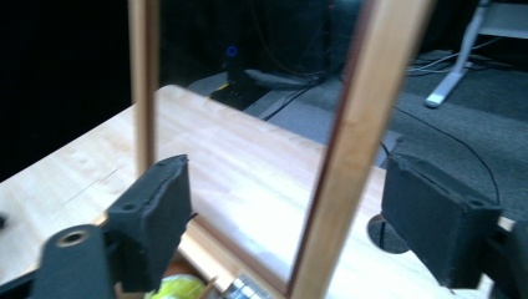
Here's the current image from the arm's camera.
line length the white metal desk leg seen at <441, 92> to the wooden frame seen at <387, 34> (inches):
63.6
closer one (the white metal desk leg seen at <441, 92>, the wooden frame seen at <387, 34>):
wooden frame
